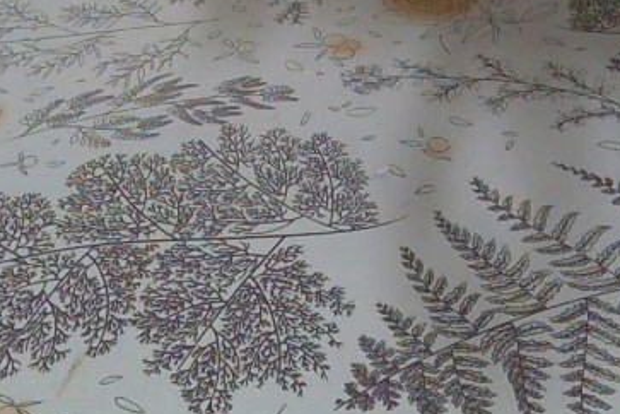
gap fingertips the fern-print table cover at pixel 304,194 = 13.3 cm
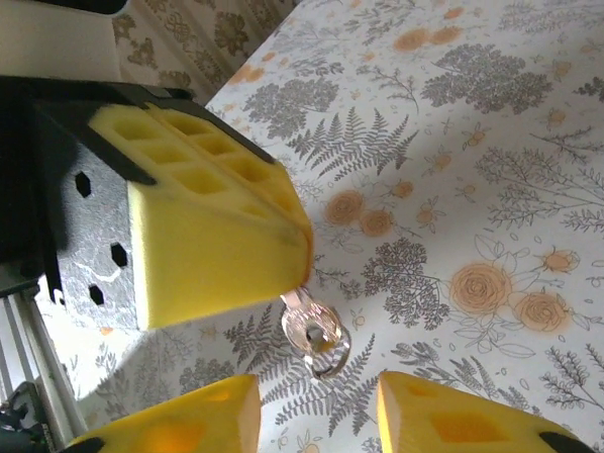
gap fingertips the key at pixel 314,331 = 1.5 cm
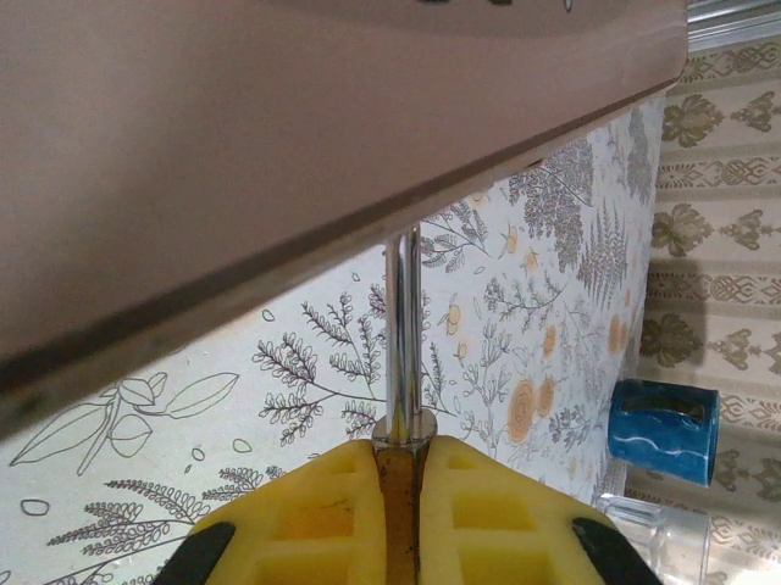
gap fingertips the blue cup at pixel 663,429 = 42.2 cm
